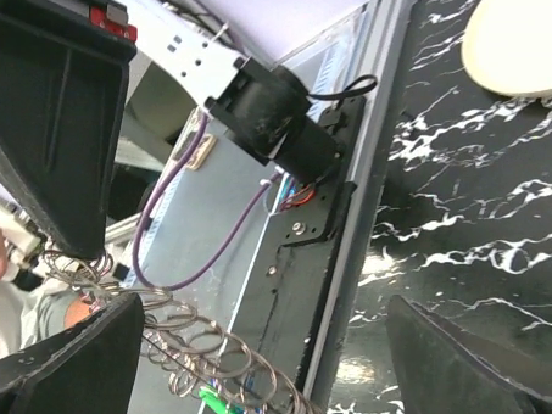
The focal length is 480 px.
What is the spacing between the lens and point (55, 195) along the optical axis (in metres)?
0.18

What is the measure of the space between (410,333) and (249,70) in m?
0.38

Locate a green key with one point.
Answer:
[222, 410]

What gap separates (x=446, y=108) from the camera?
0.46 metres

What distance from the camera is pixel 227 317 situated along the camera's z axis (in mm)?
543

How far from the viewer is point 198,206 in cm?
77.8

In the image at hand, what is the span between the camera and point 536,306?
29.5 centimetres

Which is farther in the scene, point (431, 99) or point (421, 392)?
point (431, 99)

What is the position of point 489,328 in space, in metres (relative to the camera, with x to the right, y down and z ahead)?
(0.140, 0.080, 0.310)

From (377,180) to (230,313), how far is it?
0.721ft

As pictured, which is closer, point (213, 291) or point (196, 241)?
point (213, 291)

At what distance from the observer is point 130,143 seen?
2483 mm

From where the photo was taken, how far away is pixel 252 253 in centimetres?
57.6

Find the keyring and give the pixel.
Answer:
[241,385]

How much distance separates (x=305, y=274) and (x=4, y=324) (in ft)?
2.92

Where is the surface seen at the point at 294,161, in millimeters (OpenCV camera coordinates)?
(19, -48, 510)

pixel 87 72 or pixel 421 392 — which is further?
pixel 87 72

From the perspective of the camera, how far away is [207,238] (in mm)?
689

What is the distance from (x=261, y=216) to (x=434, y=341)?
51.3 centimetres
